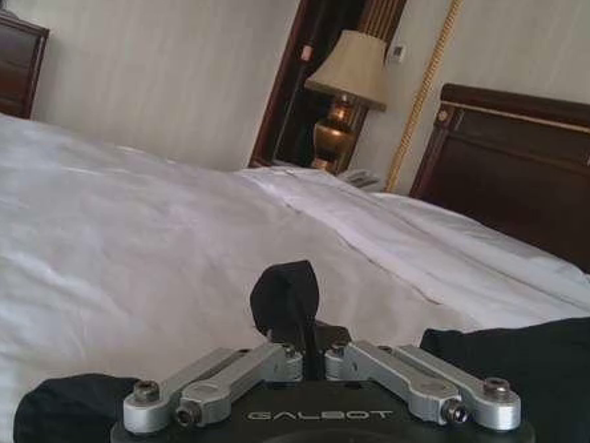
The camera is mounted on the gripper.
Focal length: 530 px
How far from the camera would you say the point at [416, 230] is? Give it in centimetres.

128.2

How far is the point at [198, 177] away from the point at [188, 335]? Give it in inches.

38.4

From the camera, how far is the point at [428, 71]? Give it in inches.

99.6

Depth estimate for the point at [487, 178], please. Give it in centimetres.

213.2

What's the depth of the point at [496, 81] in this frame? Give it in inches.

86.7

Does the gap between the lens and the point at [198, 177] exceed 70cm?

yes

